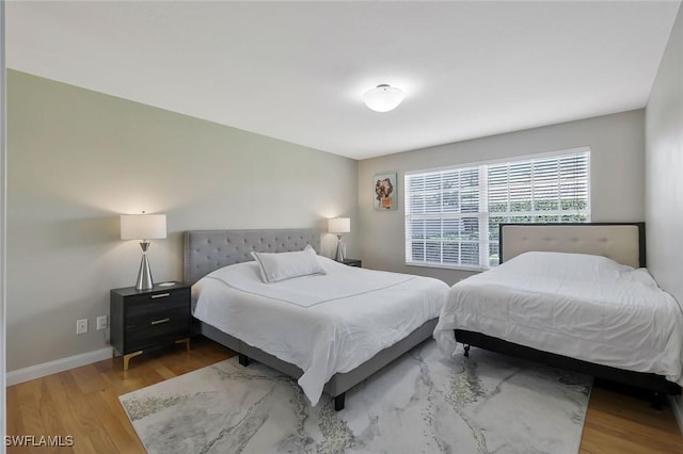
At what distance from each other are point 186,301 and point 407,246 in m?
3.39

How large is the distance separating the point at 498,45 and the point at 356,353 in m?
2.27

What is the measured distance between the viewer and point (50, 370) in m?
2.56

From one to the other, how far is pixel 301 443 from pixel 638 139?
432cm

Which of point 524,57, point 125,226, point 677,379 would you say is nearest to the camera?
point 677,379

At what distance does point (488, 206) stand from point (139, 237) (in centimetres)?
418

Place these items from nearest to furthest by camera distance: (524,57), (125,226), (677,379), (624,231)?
(677,379)
(524,57)
(125,226)
(624,231)

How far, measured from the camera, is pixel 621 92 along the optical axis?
9.45 feet

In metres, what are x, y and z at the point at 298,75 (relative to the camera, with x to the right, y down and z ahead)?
(-0.35, -1.22, 2.50)

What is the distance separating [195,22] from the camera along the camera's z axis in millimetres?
1855

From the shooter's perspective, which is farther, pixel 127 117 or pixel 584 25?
pixel 127 117

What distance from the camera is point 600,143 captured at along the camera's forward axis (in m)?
3.52

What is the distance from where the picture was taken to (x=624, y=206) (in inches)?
134

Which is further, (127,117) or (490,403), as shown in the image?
(127,117)

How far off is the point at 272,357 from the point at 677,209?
9.32 feet

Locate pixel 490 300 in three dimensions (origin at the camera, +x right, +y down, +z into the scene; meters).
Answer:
(1.22, 0.60, 2.55)

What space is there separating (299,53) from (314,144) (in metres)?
2.47

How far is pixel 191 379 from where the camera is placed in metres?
2.50

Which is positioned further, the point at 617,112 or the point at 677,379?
the point at 617,112

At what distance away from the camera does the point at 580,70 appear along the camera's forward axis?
8.07ft

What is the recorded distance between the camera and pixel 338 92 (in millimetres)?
2807

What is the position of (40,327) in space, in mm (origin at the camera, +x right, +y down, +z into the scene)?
(-2453, 821, 2535)

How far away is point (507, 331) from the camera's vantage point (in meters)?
2.44
